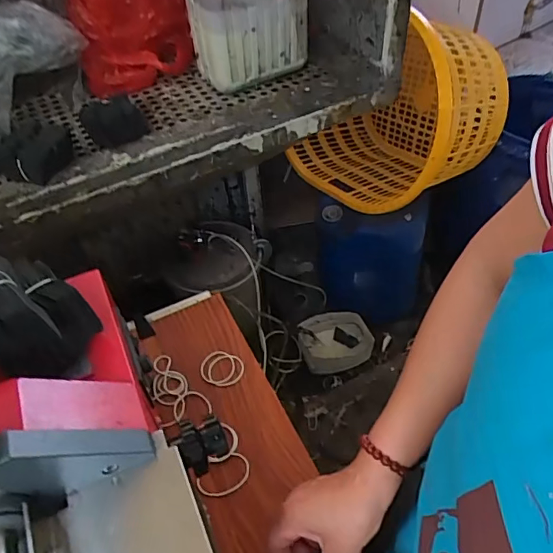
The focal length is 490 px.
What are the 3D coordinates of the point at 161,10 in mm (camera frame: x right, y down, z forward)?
(-215, -497, 918)

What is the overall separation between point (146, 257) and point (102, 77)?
531 millimetres

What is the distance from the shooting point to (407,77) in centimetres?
132.6

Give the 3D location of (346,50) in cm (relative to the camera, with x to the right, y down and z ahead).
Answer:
(13.8, -44.7, 97.1)

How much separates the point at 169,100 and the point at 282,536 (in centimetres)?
78.8

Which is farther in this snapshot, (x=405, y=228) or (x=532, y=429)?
(x=405, y=228)

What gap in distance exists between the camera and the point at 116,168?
2.610ft

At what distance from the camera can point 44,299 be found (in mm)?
418

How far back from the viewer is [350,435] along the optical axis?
1.285m

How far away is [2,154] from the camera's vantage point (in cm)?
76.8

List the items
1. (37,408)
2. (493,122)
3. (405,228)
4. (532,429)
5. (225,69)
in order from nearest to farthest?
(532,429) → (37,408) → (225,69) → (493,122) → (405,228)

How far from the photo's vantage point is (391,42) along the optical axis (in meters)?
0.830

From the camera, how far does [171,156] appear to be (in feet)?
2.627

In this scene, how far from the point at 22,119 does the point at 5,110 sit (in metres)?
0.140

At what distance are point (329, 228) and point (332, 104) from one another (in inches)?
16.83

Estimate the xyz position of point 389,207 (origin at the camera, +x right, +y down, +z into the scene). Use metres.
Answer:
(0.267, -0.164, 1.162)

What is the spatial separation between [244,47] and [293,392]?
0.921 metres

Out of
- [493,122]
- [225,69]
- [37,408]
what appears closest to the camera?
[37,408]

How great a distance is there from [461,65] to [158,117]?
631 millimetres

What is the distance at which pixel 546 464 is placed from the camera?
0.194m

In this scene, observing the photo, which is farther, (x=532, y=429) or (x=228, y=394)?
(x=228, y=394)

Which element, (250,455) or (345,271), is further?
(345,271)

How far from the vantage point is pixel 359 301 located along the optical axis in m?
1.425
